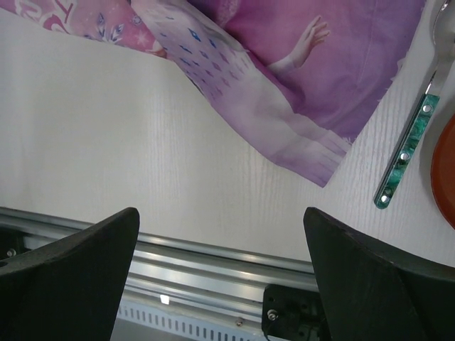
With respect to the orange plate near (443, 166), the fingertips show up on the left side of the frame.
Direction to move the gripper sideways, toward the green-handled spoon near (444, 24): right.
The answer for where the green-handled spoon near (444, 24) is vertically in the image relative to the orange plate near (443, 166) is up.
